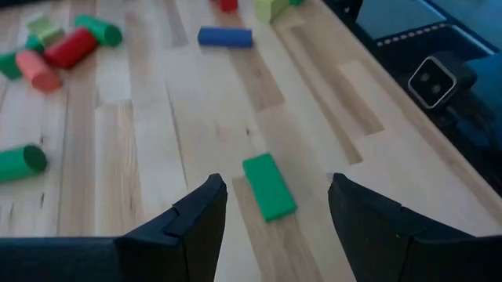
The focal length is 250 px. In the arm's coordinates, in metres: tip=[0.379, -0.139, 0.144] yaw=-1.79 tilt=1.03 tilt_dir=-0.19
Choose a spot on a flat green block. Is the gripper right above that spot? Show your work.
Flat green block: pixel (269, 186)
Going straight down, the gripper lands at: (274, 263)
Offset right in the image ≈ -0.002 m
Offset up in the image ≈ 0.062 m
Image right, in the arm's axes = (cos(yaw), sin(yaw)) = (cos(-1.79), sin(-1.79)) = (-0.217, -0.976)
Image up, in the arm's axes = (-sin(yaw), cos(yaw)) = (0.976, -0.217)
Move = offset right × image right + offset up × image up = -0.002 × (-0.217, -0.976) + 0.062 × (0.976, -0.217) = (0.061, -0.012) m
Target = tip + move = (0.379, -0.139) + (0.061, -0.012) = (0.440, -0.151) m
Length of the move = √(0.061² + (-0.012)²) = 0.062 m
Lined up (within 0.02 m)? 0.062 ≥ 0.02, so no
